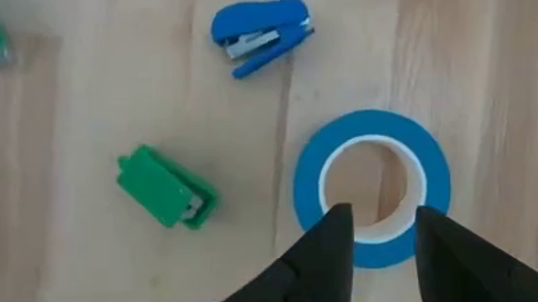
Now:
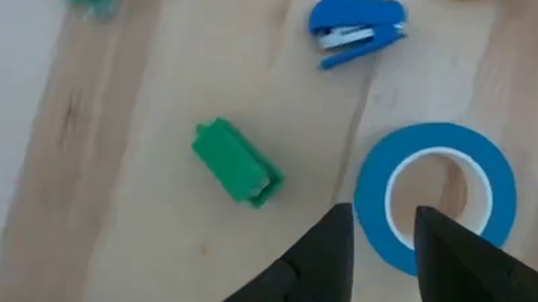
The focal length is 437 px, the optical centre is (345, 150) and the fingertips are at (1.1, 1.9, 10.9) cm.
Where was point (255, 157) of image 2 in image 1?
[184, 179]
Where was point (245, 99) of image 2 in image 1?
[164, 122]
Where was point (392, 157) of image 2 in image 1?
[322, 154]
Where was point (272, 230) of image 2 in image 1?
[218, 250]
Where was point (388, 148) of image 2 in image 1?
[317, 146]
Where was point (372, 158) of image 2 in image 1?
[304, 159]
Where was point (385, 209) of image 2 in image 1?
[321, 207]
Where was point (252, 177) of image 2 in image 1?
[182, 200]
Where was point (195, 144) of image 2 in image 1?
[119, 177]
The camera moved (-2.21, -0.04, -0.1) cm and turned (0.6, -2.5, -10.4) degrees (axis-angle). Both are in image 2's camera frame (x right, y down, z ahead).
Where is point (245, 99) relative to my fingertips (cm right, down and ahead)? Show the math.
In image 1: (164, 122)
Lens distortion: small
Without the rotation = (164, 122) rotated by (-0.6, 2.5, 10.4) degrees = (193, 97)
Shift in x = 193 - 245 = -52 px
Pixels from centre = 193 - 345 = -152 px
Depth = (focal length * move right - pixels from centre * move ahead) / shift = (437 * (-2.21) - (-152) * (-0.1)) / (-52) = (-965.77 - 15.2) / (-52) = -980.97 / (-52) = 18.9 cm
Right of the camera = (x - centre x) * depth / focal length = (245 - 345) * 18.9 / 437 = -4.3 cm
Down from the camera = (y - centre y) * depth / focal length = (99 - 150) * 18.9 / 437 = -2.2 cm
From the fingertips = (right, down, depth) - fingertips = (-4.3, -2.2, 18.9) - (1.1, 1.9, 10.9) = (-5.4, -4.1, 8.0) cm
Would closing now pinch that exact spot? no
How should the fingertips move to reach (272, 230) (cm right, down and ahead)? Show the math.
In image 1: (218, 250)
Lens distortion: small
Without the rotation = (218, 250) rotated by (-0.6, 2.5, 10.4) degrees = (222, 231)
Shift in x = 222 - 272 = -50 px
Pixels from centre = 222 - 345 = -123 px
Depth = (focal length * move right - pixels from centre * move ahead) / shift = (437 * (-2.21) - (-123) * (-0.1)) / (-50) = (-965.77 - 12.3) / (-50) = -978.07 / (-50) = 19.6 cm
Right of the camera = (x - centre x) * depth / focal length = (272 - 345) * 19.6 / 437 = -3.3 cm
Down from the camera = (y - centre y) * depth / focal length = (230 - 150) * 19.6 / 437 = 3.6 cm
From the fingertips = (right, down, depth) - fingertips = (-3.3, 3.6, 19.6) - (1.1, 1.9, 10.9) = (-4.4, 1.7, 8.7) cm
Would closing now pinch that exact spot? no
